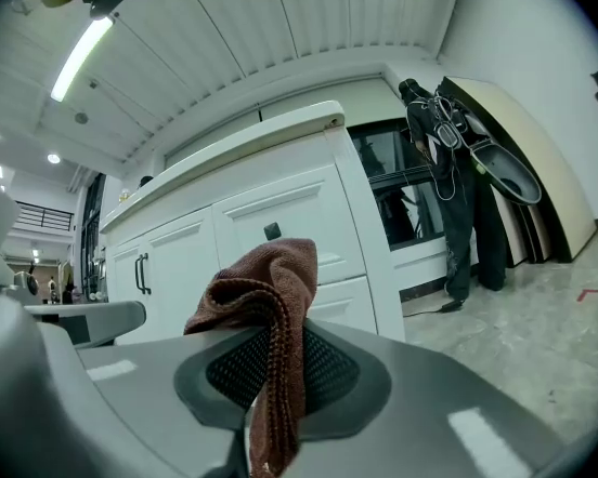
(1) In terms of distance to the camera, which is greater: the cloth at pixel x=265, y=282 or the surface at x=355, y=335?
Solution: cloth at pixel x=265, y=282
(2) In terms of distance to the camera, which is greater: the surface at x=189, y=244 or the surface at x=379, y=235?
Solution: surface at x=189, y=244
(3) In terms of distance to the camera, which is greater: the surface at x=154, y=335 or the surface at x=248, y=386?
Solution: surface at x=154, y=335
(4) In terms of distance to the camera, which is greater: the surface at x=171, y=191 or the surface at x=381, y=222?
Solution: surface at x=171, y=191
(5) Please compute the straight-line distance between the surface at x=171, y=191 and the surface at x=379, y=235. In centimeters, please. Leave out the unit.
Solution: 53.7
